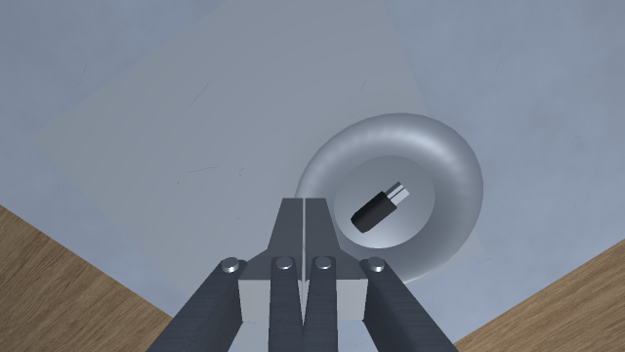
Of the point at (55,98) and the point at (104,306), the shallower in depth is the point at (55,98).
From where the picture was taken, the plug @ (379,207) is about 0.205 m away.
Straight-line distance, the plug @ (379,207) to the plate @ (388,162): 0.037 m.
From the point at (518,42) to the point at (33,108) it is 0.354 m.
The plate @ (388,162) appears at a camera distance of 0.207 m.
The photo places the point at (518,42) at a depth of 0.187 m.
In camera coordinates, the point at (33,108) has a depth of 0.183 m.
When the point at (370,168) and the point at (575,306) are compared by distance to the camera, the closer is the point at (370,168).
